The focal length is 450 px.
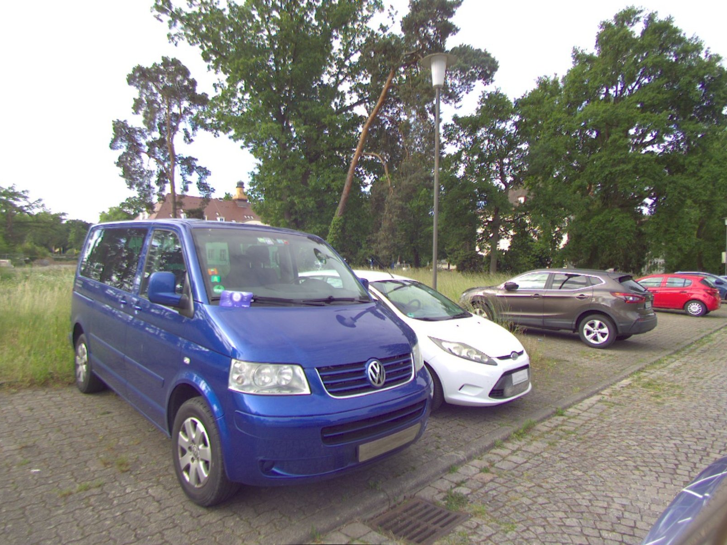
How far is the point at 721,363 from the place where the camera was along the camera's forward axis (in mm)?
8119

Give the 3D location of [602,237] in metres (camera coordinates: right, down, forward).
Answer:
(22.40, -3.19, 44.06)

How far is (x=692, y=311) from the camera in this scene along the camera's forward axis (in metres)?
17.2

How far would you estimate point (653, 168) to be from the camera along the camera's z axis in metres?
41.7

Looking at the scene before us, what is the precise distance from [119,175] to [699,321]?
152 ft

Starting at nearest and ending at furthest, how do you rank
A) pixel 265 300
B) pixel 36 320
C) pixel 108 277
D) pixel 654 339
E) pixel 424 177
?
1. pixel 265 300
2. pixel 108 277
3. pixel 36 320
4. pixel 654 339
5. pixel 424 177

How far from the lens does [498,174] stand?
4404cm

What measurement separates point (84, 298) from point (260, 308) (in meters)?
3.22

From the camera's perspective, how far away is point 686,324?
45.1 feet

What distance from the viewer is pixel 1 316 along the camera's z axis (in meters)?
6.62

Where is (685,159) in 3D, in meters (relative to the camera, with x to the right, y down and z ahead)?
(29.17, -9.91, 42.98)

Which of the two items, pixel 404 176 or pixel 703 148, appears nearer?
pixel 404 176

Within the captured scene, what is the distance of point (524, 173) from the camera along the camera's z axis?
42.6 meters

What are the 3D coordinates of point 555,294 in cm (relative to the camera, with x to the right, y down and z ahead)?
(420, 47, 1022)

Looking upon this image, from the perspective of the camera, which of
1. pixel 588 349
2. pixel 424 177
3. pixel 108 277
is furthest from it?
pixel 424 177

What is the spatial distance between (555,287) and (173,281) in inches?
364

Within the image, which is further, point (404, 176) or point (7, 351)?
point (404, 176)

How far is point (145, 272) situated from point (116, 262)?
0.70 m

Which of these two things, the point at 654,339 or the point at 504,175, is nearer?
the point at 654,339

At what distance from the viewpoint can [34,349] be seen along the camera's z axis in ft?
19.1

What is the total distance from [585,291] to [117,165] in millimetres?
44927

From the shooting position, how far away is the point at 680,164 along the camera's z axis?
157 feet

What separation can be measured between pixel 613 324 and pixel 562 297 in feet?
3.57
